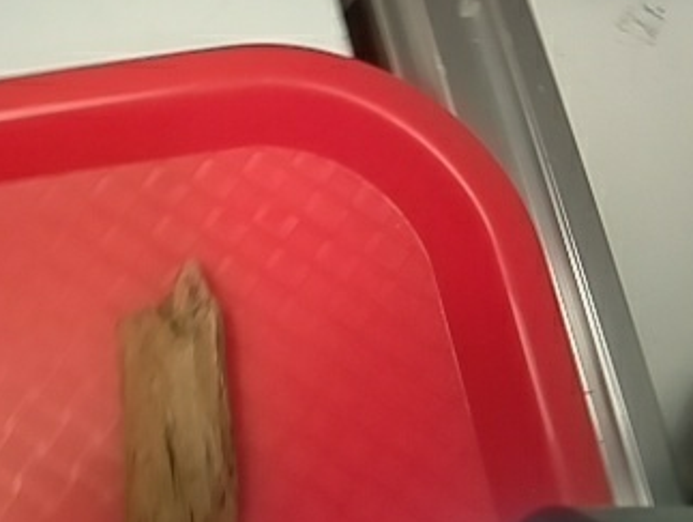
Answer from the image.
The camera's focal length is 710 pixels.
Using depth, how far is the spot at pixel x=421, y=447 from the wood chip seen at x=181, y=441?
A) 0.025 m
B) 0.052 m
B) 0.052 m
Using depth, how far is the spot at pixel x=54, y=471 from the spot at pixel x=438, y=471?
A) 0.193 m
B) 0.123 m
C) 0.079 m
D) 0.050 m
C) 0.079 m
Using depth, how far is the spot at pixel x=640, y=422 from the spot at pixel x=629, y=400?
0.005 m
